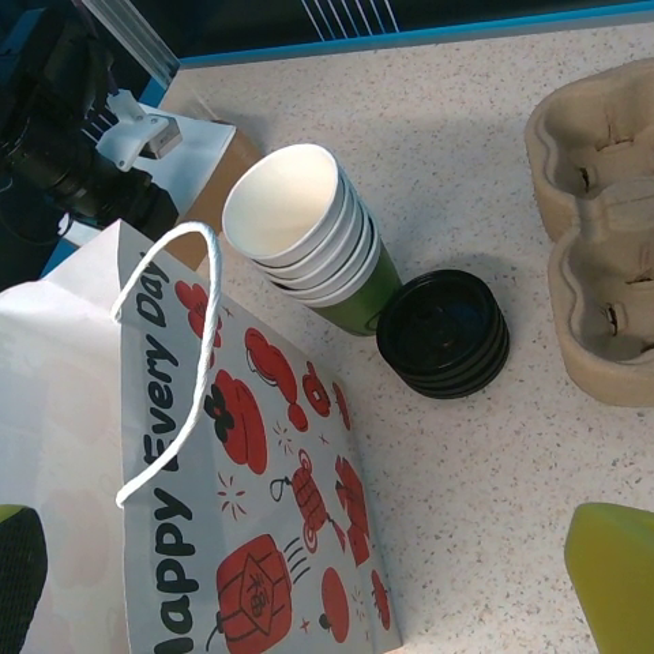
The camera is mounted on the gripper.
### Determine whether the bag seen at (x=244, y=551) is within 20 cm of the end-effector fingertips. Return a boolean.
true

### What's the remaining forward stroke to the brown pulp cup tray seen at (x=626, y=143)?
approx. 12.4 in

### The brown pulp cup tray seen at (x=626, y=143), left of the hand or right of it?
right

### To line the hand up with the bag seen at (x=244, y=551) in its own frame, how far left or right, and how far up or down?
0.9 in left; 4.6 in down

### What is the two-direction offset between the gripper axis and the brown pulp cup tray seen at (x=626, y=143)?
8.9 in right; 1.1 in up

